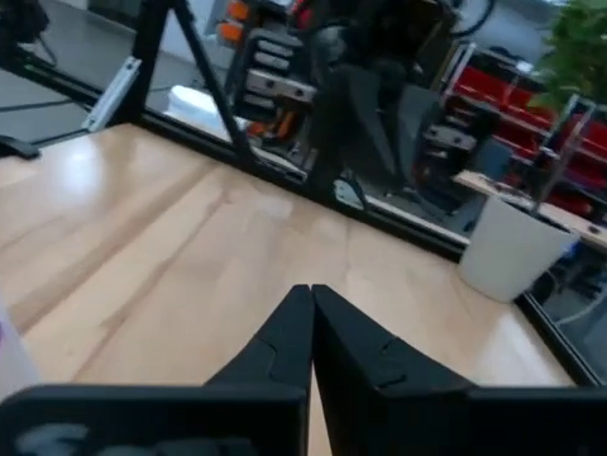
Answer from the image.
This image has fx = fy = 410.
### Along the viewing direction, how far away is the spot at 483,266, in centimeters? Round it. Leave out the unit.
65

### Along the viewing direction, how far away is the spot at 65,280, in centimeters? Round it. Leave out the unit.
31

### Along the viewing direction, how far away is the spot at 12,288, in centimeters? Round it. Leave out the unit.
28

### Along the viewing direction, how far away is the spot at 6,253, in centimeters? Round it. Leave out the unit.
30

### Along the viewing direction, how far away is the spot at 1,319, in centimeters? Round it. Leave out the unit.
22

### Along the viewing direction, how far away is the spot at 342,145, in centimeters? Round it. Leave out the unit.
26

